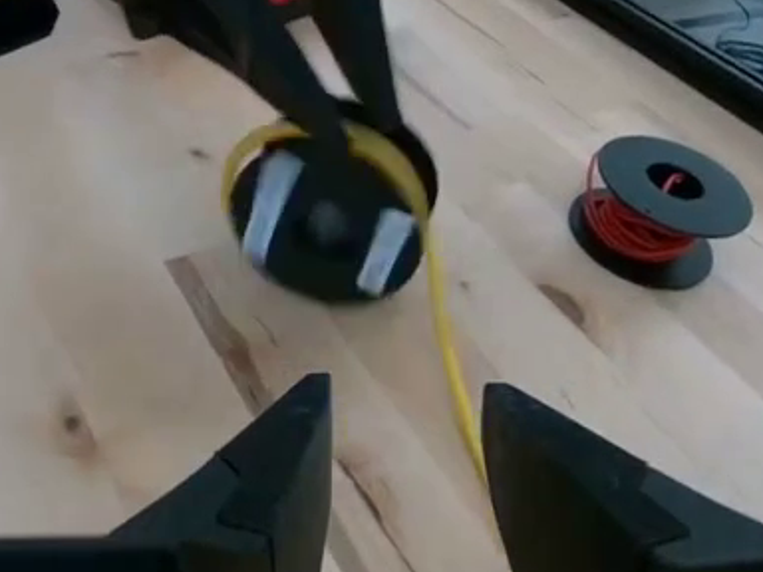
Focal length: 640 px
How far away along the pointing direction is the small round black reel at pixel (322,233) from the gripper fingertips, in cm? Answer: 10.2 centimetres
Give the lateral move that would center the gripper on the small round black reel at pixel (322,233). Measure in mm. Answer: left: 20 millimetres
